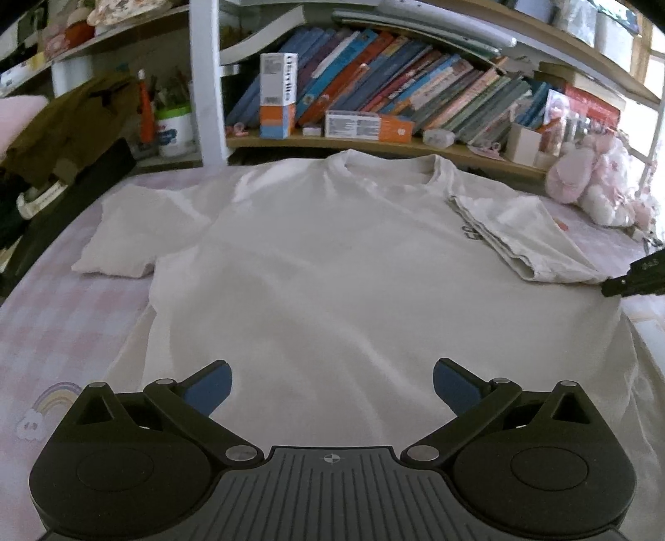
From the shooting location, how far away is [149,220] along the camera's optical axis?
0.322m

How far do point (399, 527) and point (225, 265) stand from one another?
0.255 m

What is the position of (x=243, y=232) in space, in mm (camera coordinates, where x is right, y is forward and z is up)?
(-91, 306, 56)

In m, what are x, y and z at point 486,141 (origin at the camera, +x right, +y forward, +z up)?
(0.294, 0.504, 0.282)

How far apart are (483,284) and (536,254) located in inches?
3.90

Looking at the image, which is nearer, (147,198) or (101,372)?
(101,372)

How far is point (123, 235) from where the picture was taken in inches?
12.00

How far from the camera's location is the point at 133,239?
0.986 feet

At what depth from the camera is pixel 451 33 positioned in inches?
13.43

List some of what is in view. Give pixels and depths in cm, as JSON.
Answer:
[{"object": "bookshelf", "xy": [374, 146], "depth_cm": 46.8}]

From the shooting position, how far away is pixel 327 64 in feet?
1.401

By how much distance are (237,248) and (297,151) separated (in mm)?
306

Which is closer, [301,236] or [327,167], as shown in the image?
[301,236]

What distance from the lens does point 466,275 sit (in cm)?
27.2

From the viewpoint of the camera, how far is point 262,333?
209 millimetres

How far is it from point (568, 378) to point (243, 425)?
23.4cm

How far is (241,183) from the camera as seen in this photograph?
385mm

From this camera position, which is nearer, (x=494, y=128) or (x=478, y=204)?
(x=478, y=204)
